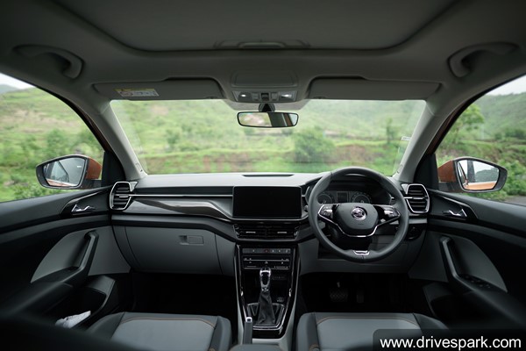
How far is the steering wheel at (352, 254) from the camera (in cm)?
112.0
